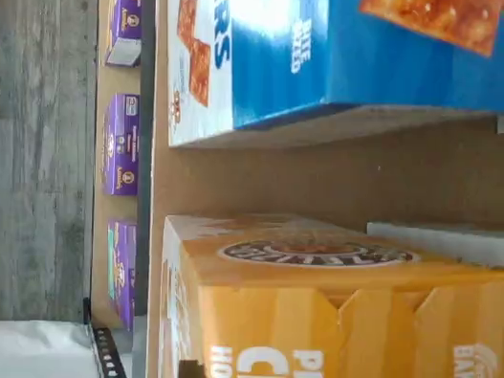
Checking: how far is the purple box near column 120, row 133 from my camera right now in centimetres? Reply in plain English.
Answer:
The camera's distance to the purple box near column 120, row 133 comes out to 78.2 cm.
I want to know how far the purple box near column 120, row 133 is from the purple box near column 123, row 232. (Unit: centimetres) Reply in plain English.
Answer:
The purple box near column 120, row 133 and the purple box near column 123, row 232 sit about 13.7 cm from each other.
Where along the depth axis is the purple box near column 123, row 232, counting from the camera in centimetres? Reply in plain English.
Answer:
The estimated depth of the purple box near column 123, row 232 from the camera is 80.0 cm.
